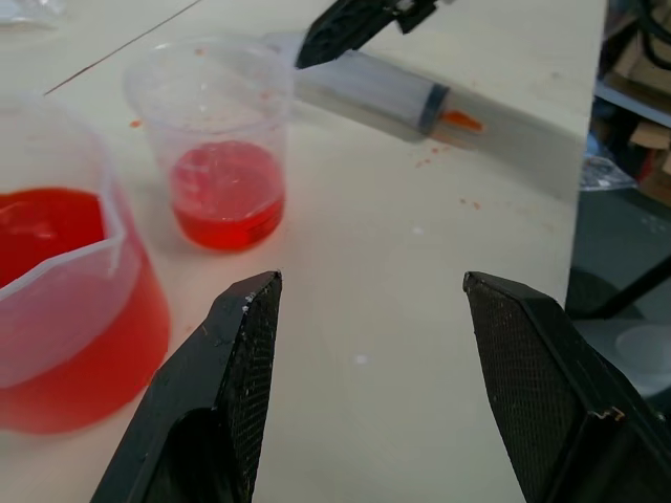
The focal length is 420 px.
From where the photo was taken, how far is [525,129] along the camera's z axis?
1.115ft

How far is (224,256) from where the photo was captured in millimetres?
238

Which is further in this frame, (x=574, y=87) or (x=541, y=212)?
(x=574, y=87)

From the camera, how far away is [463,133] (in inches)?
12.79

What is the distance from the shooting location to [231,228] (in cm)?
22.3

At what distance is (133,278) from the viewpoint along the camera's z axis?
160mm

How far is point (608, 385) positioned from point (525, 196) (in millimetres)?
258

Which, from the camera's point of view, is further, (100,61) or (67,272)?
(100,61)

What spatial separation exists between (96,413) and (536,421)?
0.174 m

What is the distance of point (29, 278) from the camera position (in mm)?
109

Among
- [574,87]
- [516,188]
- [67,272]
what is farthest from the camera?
[574,87]

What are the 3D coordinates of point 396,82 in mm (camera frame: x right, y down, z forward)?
(53, -147, 351)

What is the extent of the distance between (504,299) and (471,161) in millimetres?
249

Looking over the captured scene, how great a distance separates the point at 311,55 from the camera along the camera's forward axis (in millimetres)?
279

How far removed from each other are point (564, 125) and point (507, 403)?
1.146ft

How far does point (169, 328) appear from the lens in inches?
8.12

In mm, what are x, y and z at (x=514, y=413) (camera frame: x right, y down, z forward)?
(34, 30, 77)
